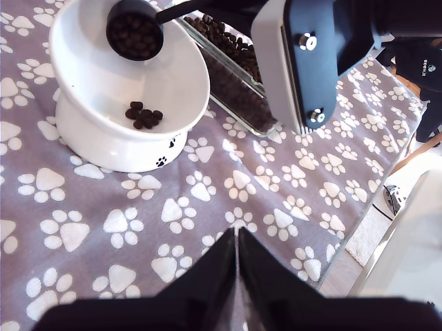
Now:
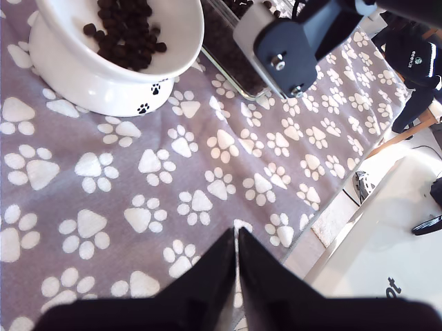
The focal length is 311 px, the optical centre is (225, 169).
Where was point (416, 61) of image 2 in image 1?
[429, 69]
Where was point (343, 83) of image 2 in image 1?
[353, 106]
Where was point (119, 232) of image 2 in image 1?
[148, 283]
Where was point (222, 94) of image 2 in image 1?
[234, 135]
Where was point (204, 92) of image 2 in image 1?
[217, 136]
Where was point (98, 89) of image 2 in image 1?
[119, 150]
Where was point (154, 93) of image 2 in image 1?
[170, 146]
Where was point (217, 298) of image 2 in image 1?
on the gripper
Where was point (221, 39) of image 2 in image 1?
[227, 86]
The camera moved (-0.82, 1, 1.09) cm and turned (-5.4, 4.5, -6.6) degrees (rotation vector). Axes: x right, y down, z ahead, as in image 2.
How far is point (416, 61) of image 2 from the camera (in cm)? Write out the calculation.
Match in image 1: (429, 69)
Lens distortion: small
Without the rotation = (429, 69) rotated by (5.4, -4.5, 6.6) degrees = (413, 64)
Disparity in x = 413 − 416 = -3 px, too small to triangulate
Depth by eye ≈ 149.1 cm
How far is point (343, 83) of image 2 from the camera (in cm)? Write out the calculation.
Match in image 1: (353, 106)
Lens distortion: small
Without the rotation = (353, 106) rotated by (5.4, -4.5, 6.6) degrees = (336, 91)
Disparity in y = 91 − 83 = 8 px, too small to triangulate
Depth by eye ≈ 49.9 cm
